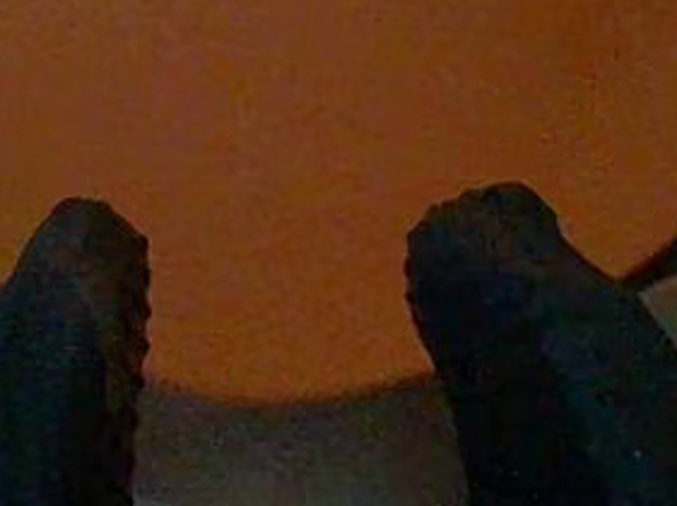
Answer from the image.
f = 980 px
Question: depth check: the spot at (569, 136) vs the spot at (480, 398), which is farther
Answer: spot at (569, 136)

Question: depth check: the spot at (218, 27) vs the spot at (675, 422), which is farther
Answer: spot at (218, 27)

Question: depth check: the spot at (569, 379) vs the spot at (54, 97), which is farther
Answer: spot at (54, 97)

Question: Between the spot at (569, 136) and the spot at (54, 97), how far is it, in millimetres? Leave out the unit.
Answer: 113

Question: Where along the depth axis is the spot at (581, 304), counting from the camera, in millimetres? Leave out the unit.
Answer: 78

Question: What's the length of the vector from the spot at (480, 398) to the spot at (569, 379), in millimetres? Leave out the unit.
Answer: 16

